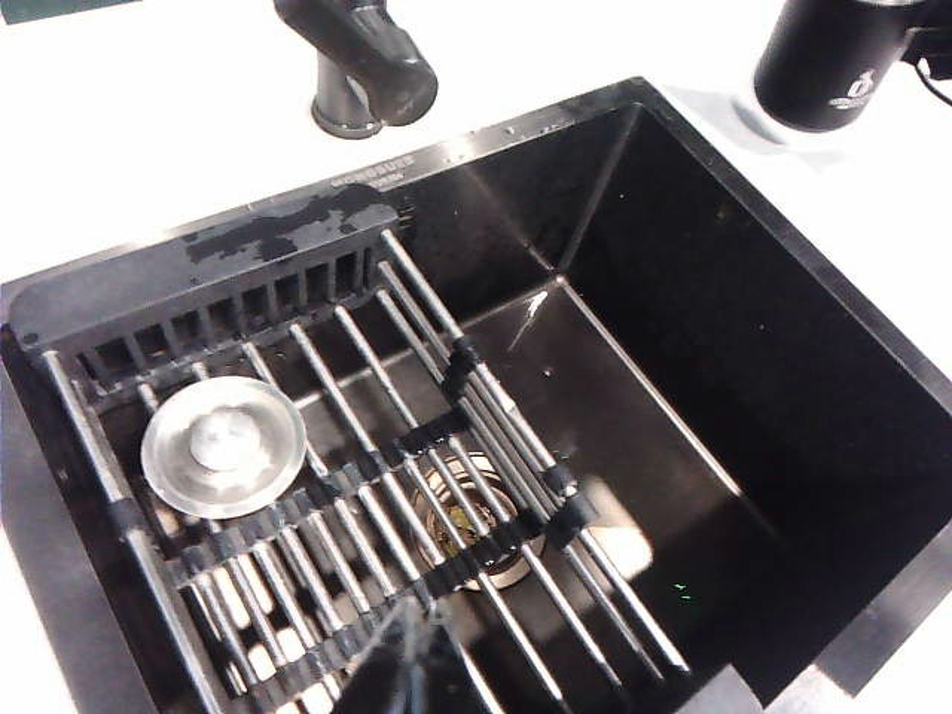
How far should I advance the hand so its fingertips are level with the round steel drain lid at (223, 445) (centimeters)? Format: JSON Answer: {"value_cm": 24.1}
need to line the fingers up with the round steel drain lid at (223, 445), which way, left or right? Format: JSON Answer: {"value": "left"}
